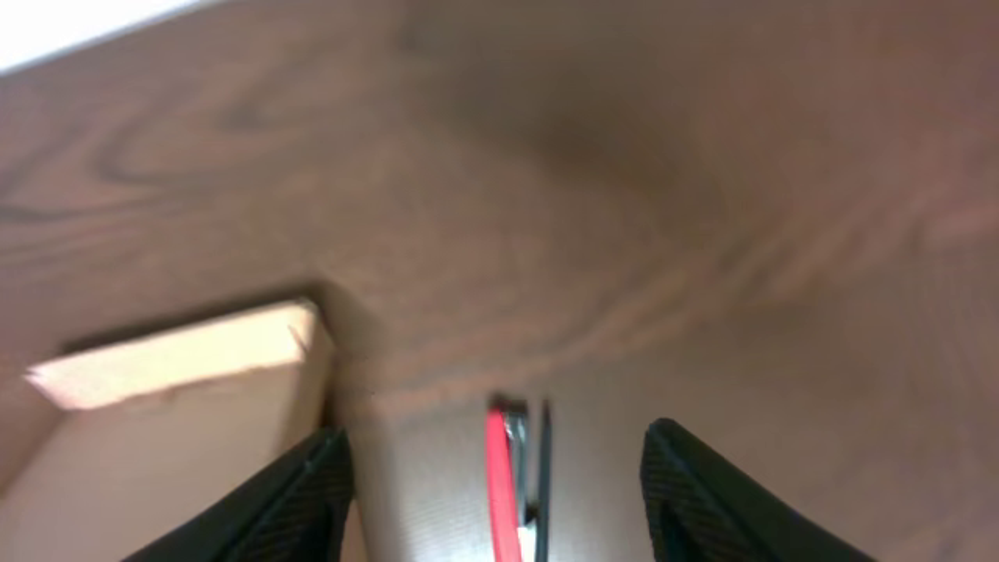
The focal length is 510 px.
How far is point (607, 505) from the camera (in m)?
0.319
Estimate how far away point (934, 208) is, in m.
0.332
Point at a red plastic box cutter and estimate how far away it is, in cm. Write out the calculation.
Location: (519, 515)
Opposite edges: (487, 480), (550, 480)
Size in the image = 550 - 487 = 63 px
Physical size ≈ 4.0 cm
Depth = focal length · physical size / size in the image = 510 · 4.0 / 63 = 32.4 cm
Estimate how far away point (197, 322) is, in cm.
35.3
